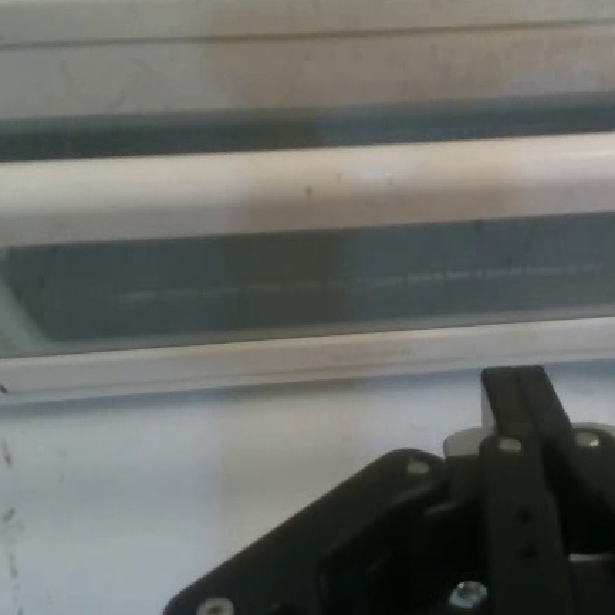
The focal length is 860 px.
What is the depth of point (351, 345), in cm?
43.8
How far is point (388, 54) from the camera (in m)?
0.25
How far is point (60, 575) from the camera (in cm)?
44.6
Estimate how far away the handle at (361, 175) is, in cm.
24.3
